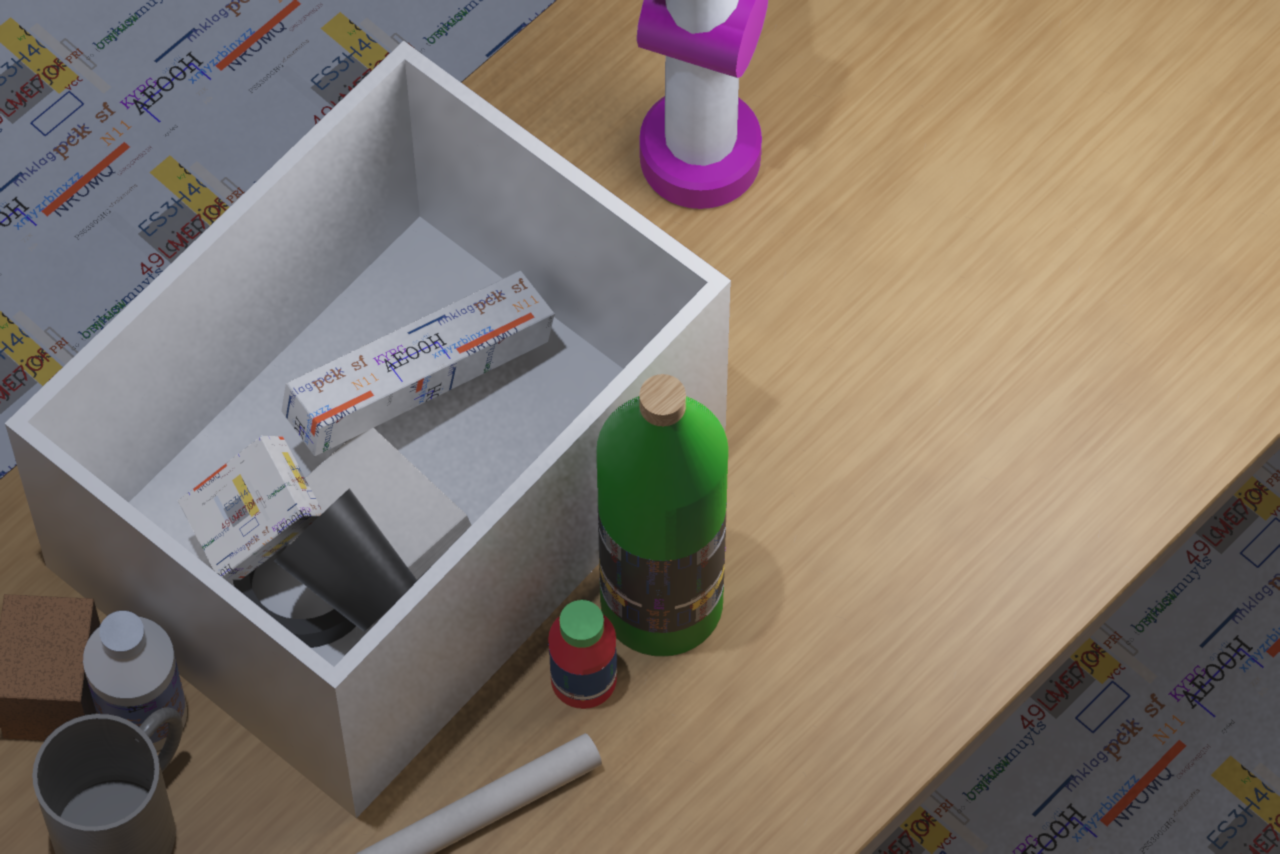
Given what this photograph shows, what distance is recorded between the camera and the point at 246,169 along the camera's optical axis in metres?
4.137

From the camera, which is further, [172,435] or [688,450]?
[172,435]

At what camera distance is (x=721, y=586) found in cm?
296.9

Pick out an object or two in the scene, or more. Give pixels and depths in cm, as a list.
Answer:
- box (250,507): 295.1 cm

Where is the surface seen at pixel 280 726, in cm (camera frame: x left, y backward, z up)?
(24.7, -290.9, -20.6)

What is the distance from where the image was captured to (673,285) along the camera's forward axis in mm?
2936

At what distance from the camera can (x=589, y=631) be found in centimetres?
290.4

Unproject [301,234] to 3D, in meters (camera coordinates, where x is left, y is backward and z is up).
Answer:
(0.241, -3.016, 0.137)

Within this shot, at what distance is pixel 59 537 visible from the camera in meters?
2.954

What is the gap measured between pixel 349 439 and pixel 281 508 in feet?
0.332

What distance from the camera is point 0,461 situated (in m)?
3.988

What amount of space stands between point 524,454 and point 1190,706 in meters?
1.014

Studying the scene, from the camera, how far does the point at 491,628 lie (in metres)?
2.931

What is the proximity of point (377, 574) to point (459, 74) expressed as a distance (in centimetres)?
136.3

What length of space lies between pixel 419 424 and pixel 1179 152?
2.013 feet

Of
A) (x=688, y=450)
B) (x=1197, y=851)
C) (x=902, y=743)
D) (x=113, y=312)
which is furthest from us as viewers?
(x=113, y=312)

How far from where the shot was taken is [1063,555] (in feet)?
9.968

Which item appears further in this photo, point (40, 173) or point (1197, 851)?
point (40, 173)
